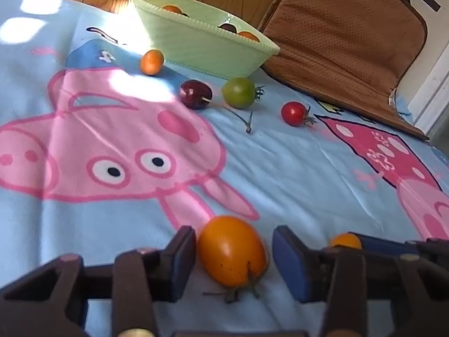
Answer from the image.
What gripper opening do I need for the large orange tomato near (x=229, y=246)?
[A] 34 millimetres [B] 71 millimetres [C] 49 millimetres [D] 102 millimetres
A
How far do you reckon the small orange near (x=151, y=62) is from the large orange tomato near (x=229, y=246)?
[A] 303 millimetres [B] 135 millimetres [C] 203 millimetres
C
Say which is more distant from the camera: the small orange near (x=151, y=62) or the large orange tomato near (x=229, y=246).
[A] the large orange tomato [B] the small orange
B
